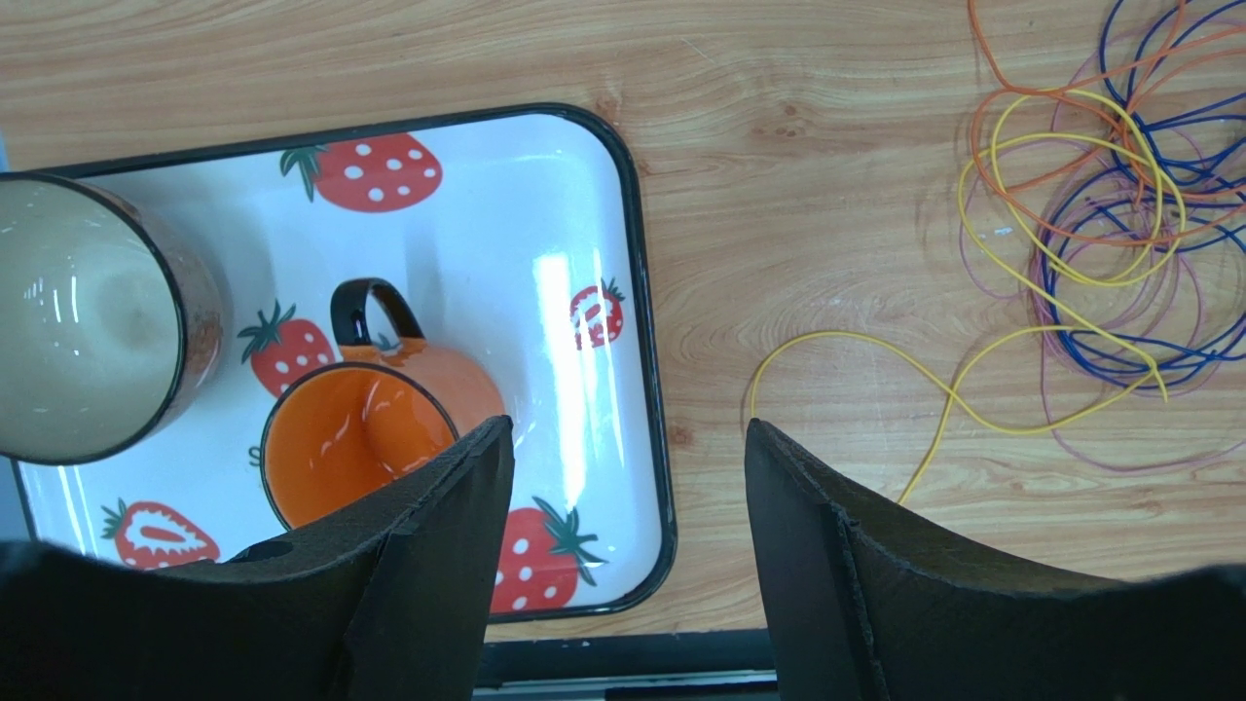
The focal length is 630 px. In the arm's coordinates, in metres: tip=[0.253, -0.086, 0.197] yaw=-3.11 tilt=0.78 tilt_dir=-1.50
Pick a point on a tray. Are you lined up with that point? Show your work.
Tray: pixel (482, 212)
Spot straight below the gripper: (644, 358)
Error right in the image ~ -0.085 m
Error up in the image ~ 0.074 m
Image right, in the arm's axes = (cos(yaw), sin(yaw)) = (cos(-3.11), sin(-3.11)) = (-1.000, -0.032)
Image up, in the arm's axes = (-sin(yaw), cos(yaw)) = (0.032, -1.000)
Move = error right * image right + error up * image up = -0.085 * (-1.000, -0.032) + 0.074 * (0.032, -1.000) = (0.087, -0.071) m
Goal = tip + move = (0.253, -0.086) + (0.087, -0.071) = (0.340, -0.157) m
Distance to move = sqrt(0.087**2 + (-0.071)**2) = 0.112 m
Lined up (within 0.02 m)? 0.112 >= 0.02, so no
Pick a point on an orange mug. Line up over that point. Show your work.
Orange mug: pixel (374, 412)
Spot straight below the gripper: (644, 358)
Error right in the image ~ -0.143 m
Error up in the image ~ -0.030 m
Image right, in the arm's axes = (cos(yaw), sin(yaw)) = (cos(-3.11), sin(-3.11)) = (-1.000, -0.032)
Image up, in the arm's axes = (-sin(yaw), cos(yaw)) = (0.032, -1.000)
Move = error right * image right + error up * image up = -0.143 * (-1.000, -0.032) + (-0.030) * (0.032, -1.000) = (0.142, 0.035) m
Goal = tip + move = (0.253, -0.086) + (0.142, 0.035) = (0.395, -0.051) m
Distance to move = sqrt(0.142**2 + 0.035**2) = 0.146 m
Already lined up (within 0.02 m)? 0.146 >= 0.02, so no
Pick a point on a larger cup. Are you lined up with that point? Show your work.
Larger cup: pixel (110, 298)
Spot straight below the gripper: (644, 358)
Error right in the image ~ -0.279 m
Error up in the image ~ 0.029 m
Image right, in the arm's axes = (cos(yaw), sin(yaw)) = (cos(-3.11), sin(-3.11)) = (-1.000, -0.032)
Image up, in the arm's axes = (-sin(yaw), cos(yaw)) = (0.032, -1.000)
Move = error right * image right + error up * image up = -0.279 * (-1.000, -0.032) + 0.029 * (0.032, -1.000) = (0.280, -0.020) m
Goal = tip + move = (0.253, -0.086) + (0.280, -0.020) = (0.533, -0.106) m
Distance to move = sqrt(0.280**2 + (-0.020)**2) = 0.281 m
Lined up (within 0.02 m)? 0.281 >= 0.02, so no
